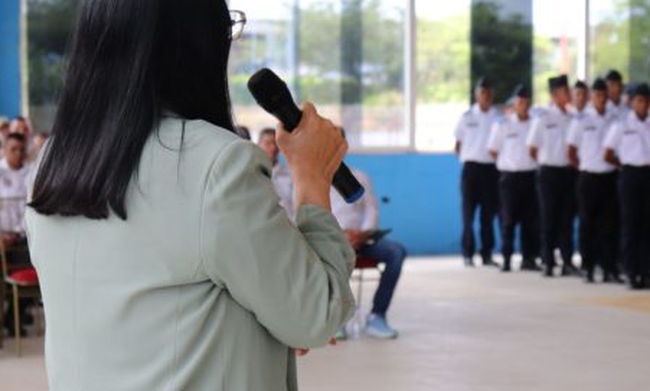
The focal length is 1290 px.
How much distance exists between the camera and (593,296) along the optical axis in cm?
926

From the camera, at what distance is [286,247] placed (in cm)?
139

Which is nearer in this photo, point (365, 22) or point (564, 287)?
point (564, 287)

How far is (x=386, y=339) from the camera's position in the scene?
7315 millimetres

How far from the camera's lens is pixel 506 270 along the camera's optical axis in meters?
10.9

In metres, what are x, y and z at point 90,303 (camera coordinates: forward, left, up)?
(1.46, 0.26, -0.12)

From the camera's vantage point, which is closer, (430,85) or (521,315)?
(521,315)

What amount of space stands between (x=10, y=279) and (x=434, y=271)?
479 centimetres

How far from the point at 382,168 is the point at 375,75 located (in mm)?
972

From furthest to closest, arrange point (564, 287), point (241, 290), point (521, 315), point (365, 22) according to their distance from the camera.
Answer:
point (365, 22) → point (564, 287) → point (521, 315) → point (241, 290)

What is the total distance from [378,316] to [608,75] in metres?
4.36

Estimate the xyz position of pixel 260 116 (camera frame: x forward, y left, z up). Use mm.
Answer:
(12340, 618, 756)

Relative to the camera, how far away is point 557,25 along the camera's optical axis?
41.8ft

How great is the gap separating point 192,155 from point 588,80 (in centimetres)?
1174

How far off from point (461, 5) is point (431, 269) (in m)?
2.84

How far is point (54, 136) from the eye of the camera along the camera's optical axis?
58.7 inches

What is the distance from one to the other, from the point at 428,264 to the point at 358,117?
1.77 metres

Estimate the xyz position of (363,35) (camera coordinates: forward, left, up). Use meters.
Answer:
(12.43, -0.37, 1.54)

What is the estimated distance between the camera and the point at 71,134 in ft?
4.79

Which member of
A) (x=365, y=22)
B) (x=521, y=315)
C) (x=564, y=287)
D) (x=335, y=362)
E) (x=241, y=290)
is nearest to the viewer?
(x=241, y=290)

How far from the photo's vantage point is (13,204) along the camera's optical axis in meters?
7.72

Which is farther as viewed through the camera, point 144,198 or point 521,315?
point 521,315

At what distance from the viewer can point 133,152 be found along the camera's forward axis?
4.63ft
